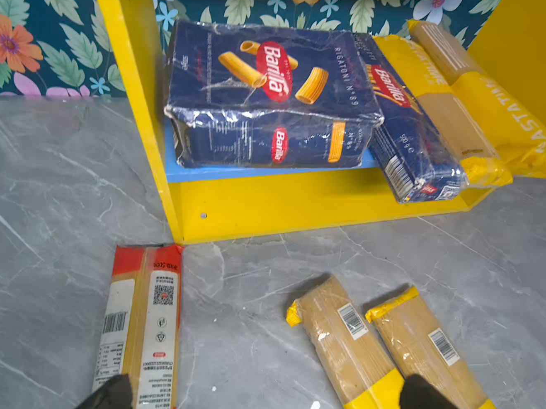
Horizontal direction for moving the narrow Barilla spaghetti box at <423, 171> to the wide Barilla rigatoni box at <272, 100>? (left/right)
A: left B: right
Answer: A: left
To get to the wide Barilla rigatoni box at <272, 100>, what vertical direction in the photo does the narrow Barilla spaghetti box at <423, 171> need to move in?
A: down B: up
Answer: B: up
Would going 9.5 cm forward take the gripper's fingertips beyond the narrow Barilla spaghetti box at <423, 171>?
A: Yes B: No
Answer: B: No
